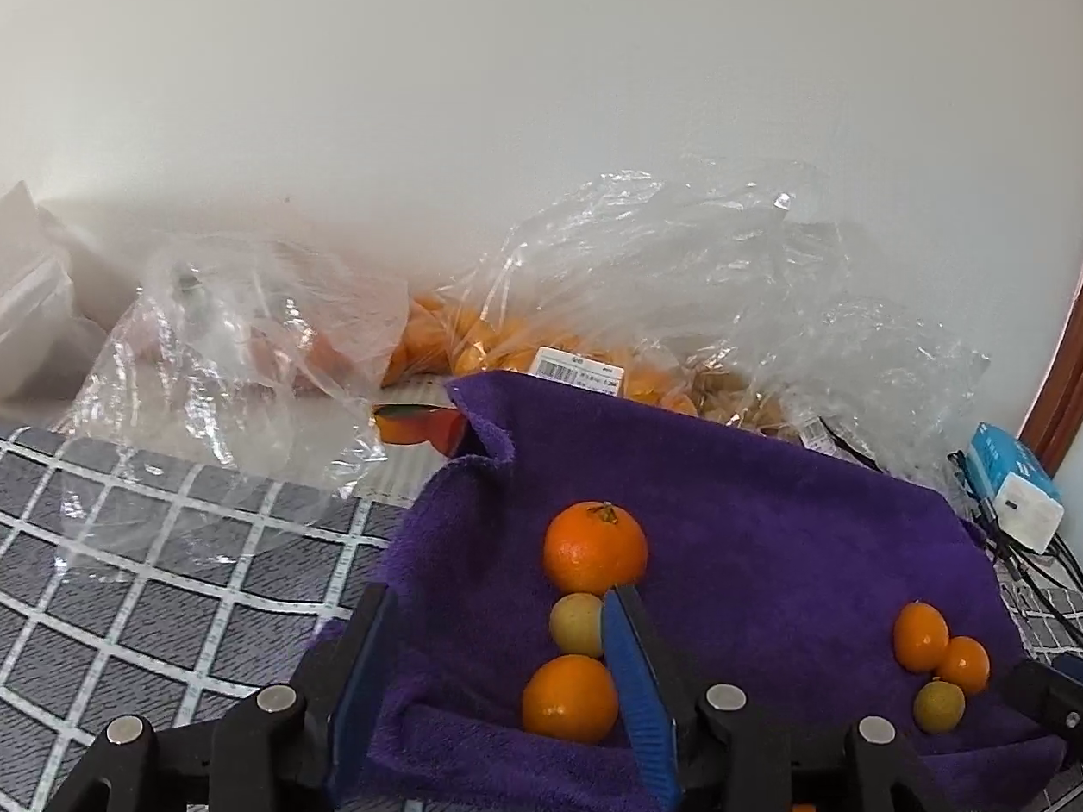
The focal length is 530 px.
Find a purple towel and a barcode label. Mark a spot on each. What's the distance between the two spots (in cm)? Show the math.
Purple towel: pixel (766, 535), depth ≈ 26.4 cm
Barcode label: pixel (579, 364), depth ≈ 32.8 cm
Gap in the image plane ≈ 14.1 cm
Depth gap = 32.8 - 26.4 = 6.4 cm
Distance = √(gap in the image plane² + depth gap²) = √(14.1² + 6.4²) = 15.5 cm
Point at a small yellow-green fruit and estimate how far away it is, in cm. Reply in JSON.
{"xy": [577, 622], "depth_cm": 18.1}
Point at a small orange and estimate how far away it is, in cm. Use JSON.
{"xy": [567, 697], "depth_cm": 14.7}
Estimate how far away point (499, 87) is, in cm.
31.8
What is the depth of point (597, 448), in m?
0.28
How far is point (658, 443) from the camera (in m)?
0.28
